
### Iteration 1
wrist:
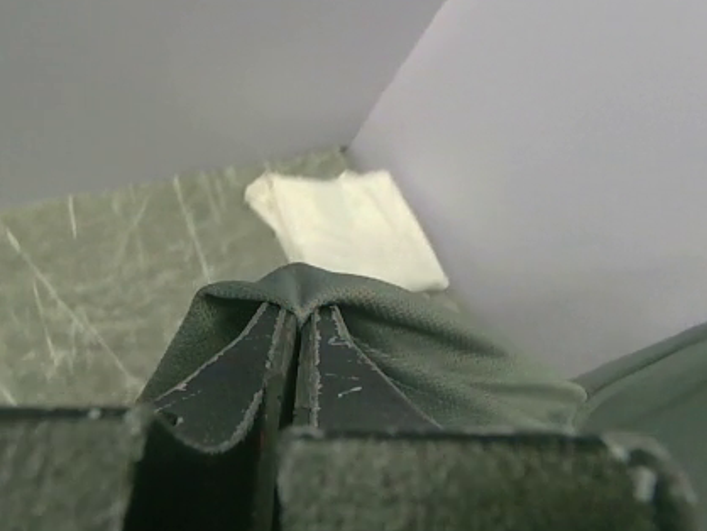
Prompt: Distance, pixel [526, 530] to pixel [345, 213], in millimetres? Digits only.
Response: 956

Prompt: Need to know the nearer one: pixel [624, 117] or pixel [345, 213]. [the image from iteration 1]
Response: pixel [624, 117]


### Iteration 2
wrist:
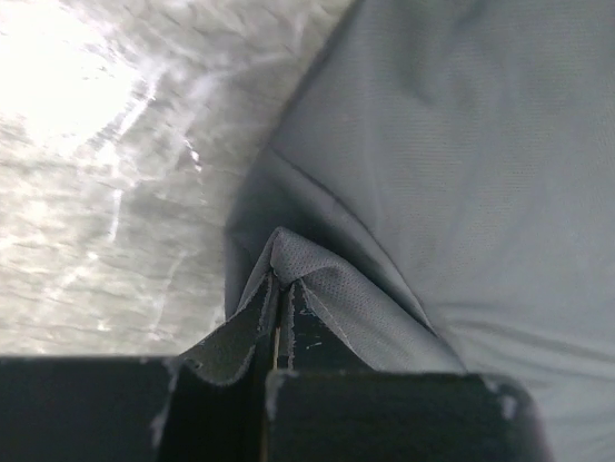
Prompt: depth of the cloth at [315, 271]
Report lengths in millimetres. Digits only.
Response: 160

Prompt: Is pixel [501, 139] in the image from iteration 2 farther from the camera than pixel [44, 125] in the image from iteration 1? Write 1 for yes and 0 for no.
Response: 0

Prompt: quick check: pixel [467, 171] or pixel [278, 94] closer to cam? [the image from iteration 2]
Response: pixel [278, 94]


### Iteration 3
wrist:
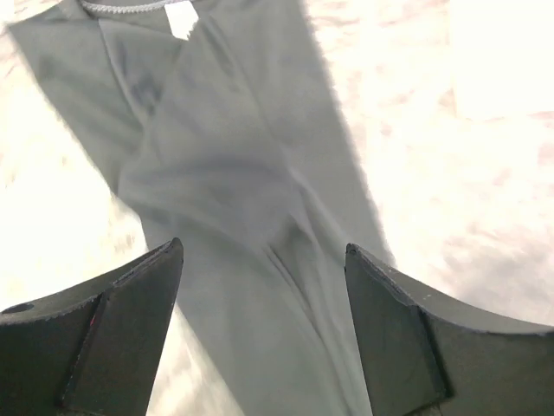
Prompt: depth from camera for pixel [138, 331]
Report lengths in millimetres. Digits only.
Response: 105

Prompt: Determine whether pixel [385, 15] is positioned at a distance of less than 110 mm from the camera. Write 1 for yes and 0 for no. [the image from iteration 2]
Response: 0

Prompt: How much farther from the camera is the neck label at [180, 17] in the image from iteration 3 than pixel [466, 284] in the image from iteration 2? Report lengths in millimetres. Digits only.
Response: 63


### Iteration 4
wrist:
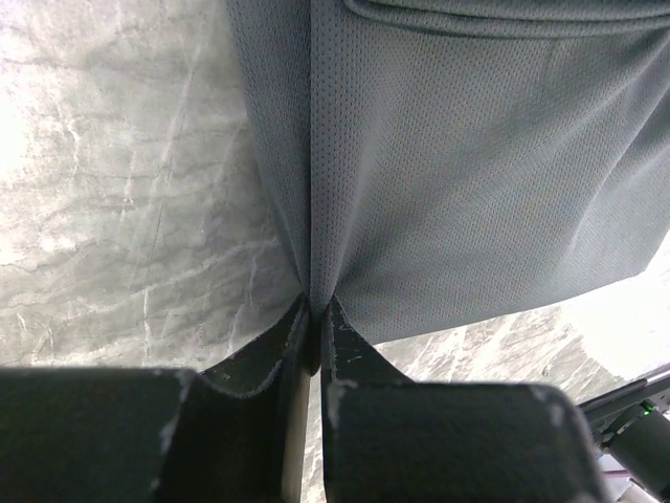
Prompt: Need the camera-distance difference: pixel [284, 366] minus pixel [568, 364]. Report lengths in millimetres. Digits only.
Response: -210

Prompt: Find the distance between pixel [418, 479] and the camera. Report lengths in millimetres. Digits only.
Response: 29

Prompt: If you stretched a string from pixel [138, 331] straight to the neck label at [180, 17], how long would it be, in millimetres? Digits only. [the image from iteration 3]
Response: 257

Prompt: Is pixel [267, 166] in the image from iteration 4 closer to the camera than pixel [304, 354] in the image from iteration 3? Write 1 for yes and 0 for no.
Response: 1

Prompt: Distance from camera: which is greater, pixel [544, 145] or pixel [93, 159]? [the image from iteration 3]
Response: pixel [544, 145]

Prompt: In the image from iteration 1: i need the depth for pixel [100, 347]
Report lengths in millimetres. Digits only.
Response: 690

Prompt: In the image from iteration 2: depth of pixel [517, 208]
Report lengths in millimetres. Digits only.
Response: 195

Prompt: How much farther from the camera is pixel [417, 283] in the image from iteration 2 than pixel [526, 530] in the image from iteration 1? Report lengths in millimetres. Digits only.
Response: 169

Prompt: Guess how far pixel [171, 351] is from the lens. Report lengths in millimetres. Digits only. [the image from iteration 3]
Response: 287

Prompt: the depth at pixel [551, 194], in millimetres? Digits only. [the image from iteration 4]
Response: 163

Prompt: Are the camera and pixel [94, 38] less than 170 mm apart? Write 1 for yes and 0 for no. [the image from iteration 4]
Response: 1

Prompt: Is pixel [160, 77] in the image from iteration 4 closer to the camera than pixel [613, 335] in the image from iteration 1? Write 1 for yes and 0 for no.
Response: 1

